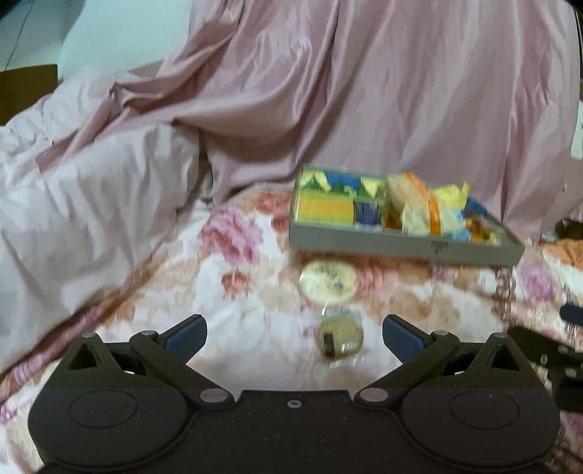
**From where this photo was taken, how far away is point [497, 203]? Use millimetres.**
Looking through the camera, point [497, 203] is about 639 millimetres away.

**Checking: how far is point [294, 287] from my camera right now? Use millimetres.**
Point [294, 287] appears at a camera distance of 364 millimetres.

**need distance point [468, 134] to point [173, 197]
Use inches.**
The segment joining point [468, 134] and point [173, 197] has a length of 26.9 inches.

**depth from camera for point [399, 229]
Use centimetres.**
Measured from the camera, point [399, 229] is 34.7 centimetres away.

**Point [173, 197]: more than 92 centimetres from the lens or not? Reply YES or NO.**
NO

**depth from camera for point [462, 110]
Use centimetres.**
The camera sees point [462, 110] at a depth of 50.5 centimetres.

